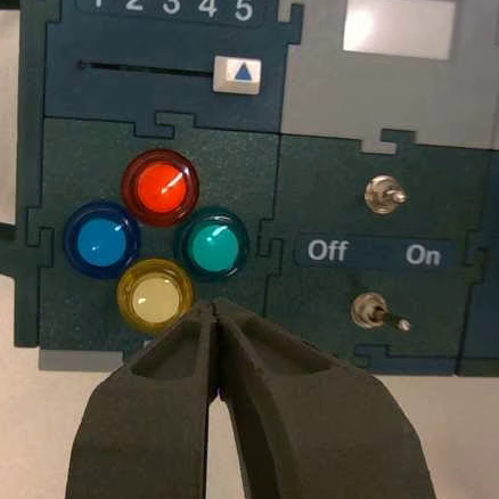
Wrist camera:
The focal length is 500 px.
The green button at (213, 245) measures 21 mm across.
